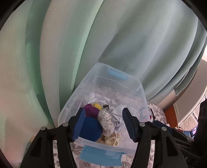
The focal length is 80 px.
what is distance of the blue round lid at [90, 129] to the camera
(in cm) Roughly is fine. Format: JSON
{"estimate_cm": 19}
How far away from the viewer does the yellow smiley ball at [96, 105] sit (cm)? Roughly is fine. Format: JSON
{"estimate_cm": 31}
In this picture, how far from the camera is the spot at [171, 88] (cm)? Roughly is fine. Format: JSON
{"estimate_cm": 36}
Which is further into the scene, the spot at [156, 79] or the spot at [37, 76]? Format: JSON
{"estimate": "spot at [156, 79]"}
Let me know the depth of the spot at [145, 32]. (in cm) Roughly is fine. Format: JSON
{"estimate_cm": 22}
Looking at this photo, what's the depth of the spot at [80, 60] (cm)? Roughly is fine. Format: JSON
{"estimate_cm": 33}
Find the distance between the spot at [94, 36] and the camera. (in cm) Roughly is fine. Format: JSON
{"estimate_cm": 26}
